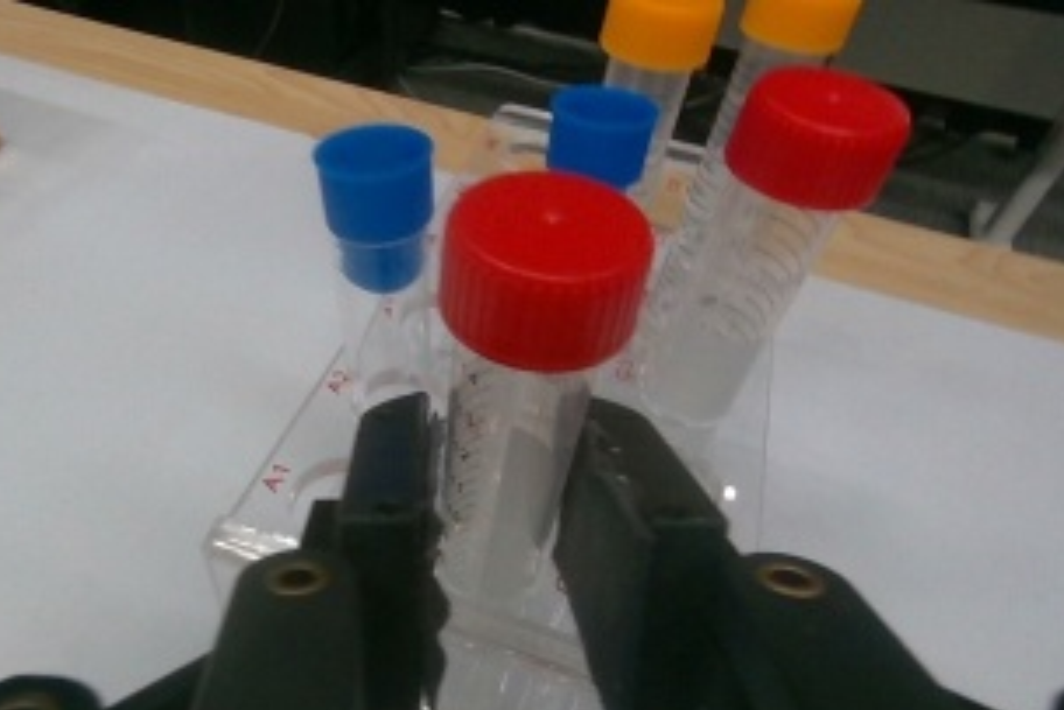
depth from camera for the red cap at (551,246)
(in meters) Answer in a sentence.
The distance between the lens and the red cap at (551,246) is 0.059 meters.
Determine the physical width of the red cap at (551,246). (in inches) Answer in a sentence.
The red cap at (551,246) has a width of 0.6 inches.
